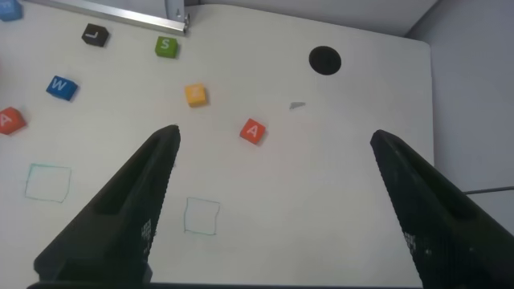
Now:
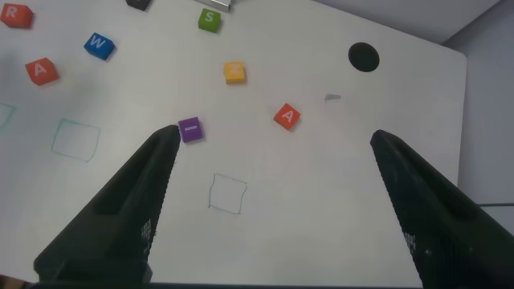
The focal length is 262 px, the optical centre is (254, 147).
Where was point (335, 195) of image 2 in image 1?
[309, 203]
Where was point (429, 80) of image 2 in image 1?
[394, 74]
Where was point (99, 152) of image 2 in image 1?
[71, 192]
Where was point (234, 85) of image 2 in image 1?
[196, 107]
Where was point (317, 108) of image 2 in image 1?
[283, 119]
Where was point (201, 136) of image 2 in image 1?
hidden
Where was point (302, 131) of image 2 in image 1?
[269, 143]
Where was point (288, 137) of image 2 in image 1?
[256, 152]
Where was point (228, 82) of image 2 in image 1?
[191, 105]
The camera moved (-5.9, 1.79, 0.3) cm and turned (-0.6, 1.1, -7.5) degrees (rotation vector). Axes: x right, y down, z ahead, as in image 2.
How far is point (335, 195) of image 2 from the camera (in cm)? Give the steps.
Same point in image 1: (309, 203)
Lens distortion: small
Without the rotation = (309, 203) rotated by (0.6, -1.1, 7.5) degrees = (296, 206)
Shift in x = 296 - 335 = -39 px
Pixels from centre = 296 - 254 = 42 px
Depth = (focal length * move right - pixels from centre * move ahead) / shift = (262 * (-5.9) - 42 * 0.3) / (-39) = (-1545.8 - 12.6) / (-39) = -1558.4 / (-39) = 40.0 cm
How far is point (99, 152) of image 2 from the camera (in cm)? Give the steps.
Same point in image 1: (71, 192)
Lens distortion: small
Without the rotation = (71, 192) rotated by (0.6, -1.1, 7.5) degrees = (59, 165)
Shift in x = 59 - 99 = -40 px
Pixels from centre = 59 - 254 = -195 px
Depth = (focal length * move right - pixels from centre * move ahead) / shift = (262 * (-5.9) - (-195) * 0.3) / (-40) = (-1545.8 - (-58.5)) / (-40) = -1487.3 / (-40) = 37.2 cm
